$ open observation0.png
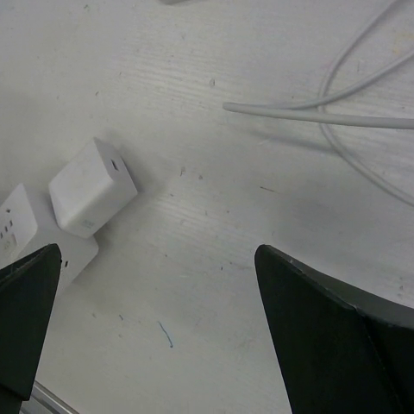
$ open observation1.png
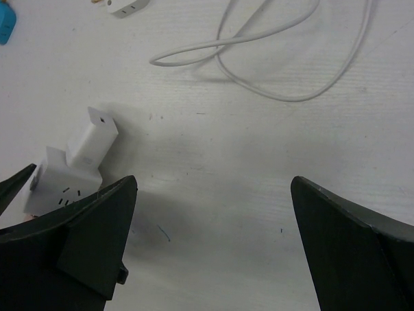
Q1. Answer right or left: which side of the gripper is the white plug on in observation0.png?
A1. left

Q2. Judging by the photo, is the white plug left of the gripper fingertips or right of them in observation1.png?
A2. left

